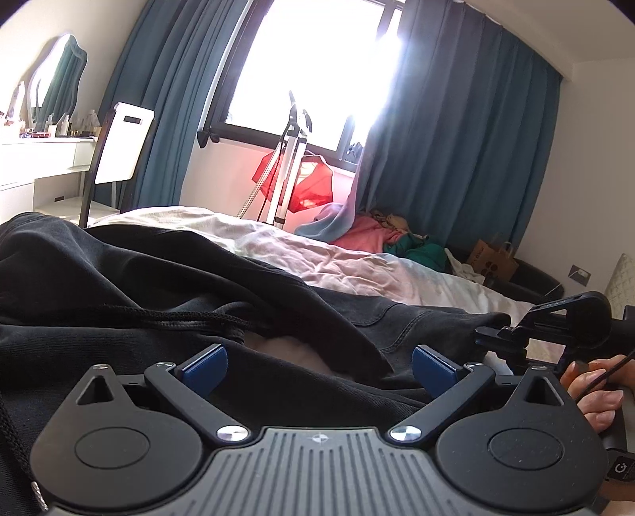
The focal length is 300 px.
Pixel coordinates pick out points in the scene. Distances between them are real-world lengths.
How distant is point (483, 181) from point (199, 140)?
1.925 meters

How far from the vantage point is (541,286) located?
1555mm

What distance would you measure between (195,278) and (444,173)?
5.992 feet

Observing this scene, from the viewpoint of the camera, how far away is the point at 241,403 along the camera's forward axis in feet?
0.729

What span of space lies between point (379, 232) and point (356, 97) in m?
0.984

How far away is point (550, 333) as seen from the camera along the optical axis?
0.736 ft

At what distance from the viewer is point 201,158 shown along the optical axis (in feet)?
5.465

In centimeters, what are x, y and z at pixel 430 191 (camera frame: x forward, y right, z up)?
(178.9, 70.4, 55.4)

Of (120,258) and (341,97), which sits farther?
(341,97)

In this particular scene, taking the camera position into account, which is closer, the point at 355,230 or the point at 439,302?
the point at 439,302

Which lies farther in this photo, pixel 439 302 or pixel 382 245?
pixel 382 245

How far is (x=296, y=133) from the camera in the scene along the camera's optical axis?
1.157 meters

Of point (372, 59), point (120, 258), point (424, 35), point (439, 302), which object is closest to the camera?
point (120, 258)

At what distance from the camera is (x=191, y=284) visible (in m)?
0.321

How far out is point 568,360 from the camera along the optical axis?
20.6cm

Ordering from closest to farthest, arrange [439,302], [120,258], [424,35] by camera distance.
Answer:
[120,258] < [439,302] < [424,35]

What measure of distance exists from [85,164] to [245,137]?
1013mm

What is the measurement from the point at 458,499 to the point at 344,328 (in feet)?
0.942

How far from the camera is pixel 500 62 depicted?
1442mm

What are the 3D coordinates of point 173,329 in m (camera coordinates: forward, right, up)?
(0.233, -0.128, -0.045)

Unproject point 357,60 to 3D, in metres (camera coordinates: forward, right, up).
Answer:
(1.646, 0.248, 1.494)

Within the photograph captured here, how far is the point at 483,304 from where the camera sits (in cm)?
73.3

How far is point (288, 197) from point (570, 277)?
1831 millimetres
